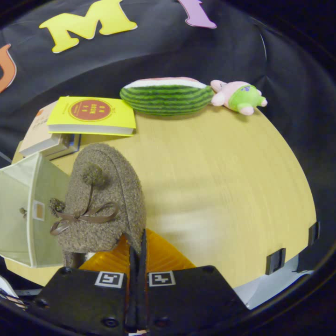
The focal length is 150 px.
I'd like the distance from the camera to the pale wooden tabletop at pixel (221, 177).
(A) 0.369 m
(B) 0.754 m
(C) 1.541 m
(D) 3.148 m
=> (A)
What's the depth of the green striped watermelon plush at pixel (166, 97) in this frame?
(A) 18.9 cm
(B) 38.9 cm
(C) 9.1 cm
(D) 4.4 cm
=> (B)
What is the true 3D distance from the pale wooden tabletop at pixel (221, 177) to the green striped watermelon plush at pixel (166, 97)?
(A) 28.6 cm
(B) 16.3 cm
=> (A)
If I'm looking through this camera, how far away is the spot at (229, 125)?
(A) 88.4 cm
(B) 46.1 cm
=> (B)
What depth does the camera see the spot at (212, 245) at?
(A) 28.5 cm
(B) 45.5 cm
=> (A)
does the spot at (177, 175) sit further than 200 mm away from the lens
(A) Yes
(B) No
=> (A)
